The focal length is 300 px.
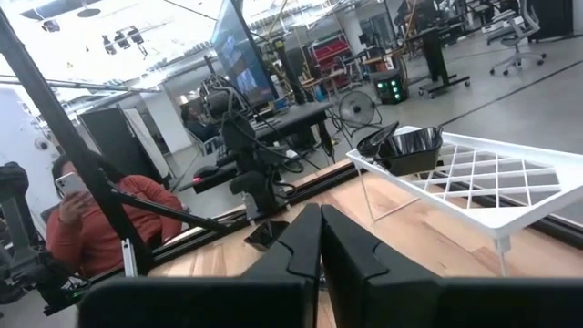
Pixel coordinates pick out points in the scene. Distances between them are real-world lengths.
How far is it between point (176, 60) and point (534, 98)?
4461 mm

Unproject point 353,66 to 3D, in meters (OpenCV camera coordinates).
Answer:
(1.009, -1.619, 4.810)

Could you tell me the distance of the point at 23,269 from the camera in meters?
0.70

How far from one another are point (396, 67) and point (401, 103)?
548 mm

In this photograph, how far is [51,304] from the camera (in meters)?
0.74

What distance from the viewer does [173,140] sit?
14.779ft

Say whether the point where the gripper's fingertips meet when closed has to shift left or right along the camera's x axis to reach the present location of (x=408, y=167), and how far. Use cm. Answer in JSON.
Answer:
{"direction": "right", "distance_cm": 14.8}

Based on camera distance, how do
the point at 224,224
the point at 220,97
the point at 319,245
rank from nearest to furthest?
1. the point at 319,245
2. the point at 220,97
3. the point at 224,224

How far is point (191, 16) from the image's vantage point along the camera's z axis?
414.8 cm

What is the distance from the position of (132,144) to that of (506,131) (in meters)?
3.85

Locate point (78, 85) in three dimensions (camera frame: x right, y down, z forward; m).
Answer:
(-2.815, -1.071, 3.867)

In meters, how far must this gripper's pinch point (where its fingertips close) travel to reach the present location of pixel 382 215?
0.52

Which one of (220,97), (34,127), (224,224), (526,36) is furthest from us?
(526,36)

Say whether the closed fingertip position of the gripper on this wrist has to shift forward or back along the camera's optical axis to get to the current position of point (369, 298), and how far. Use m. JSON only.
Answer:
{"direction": "back", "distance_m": 0.051}

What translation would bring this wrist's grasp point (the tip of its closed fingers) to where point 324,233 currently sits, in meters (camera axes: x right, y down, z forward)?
(-0.001, 0.002, -0.020)

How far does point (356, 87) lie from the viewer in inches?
191.29

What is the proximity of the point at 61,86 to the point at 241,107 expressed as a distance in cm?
434.1

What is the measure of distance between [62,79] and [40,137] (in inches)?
40.79

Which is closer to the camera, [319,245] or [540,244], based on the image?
[319,245]

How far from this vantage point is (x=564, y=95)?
9.606 ft

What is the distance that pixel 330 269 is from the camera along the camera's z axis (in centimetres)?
8.8

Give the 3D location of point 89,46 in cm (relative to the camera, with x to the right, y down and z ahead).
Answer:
(-265.9, -157.0, 385.0)

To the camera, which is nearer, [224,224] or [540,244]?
[540,244]

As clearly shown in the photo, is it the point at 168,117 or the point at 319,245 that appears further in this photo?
the point at 168,117

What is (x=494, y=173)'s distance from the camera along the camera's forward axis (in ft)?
1.10

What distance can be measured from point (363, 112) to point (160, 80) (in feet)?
9.75

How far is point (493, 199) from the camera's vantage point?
29.2 cm
